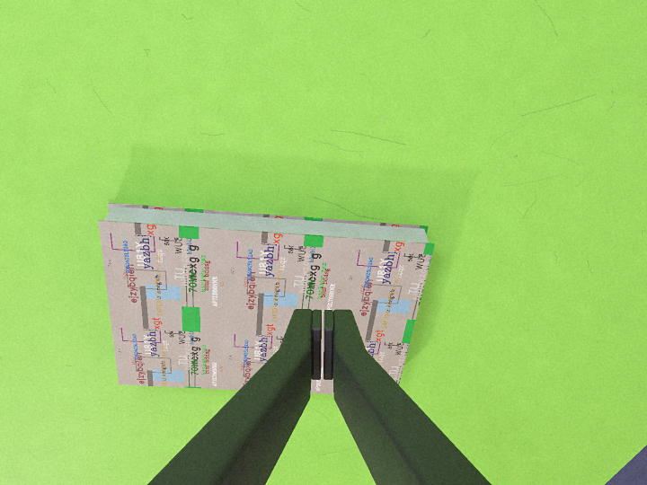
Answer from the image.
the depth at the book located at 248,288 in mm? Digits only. 316
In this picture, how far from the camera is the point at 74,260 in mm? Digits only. 324
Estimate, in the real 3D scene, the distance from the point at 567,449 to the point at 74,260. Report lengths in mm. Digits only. 375
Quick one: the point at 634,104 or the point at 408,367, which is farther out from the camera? point at 408,367
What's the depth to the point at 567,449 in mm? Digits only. 435
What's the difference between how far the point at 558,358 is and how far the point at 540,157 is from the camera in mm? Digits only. 82
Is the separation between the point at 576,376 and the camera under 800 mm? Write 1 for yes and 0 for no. 1
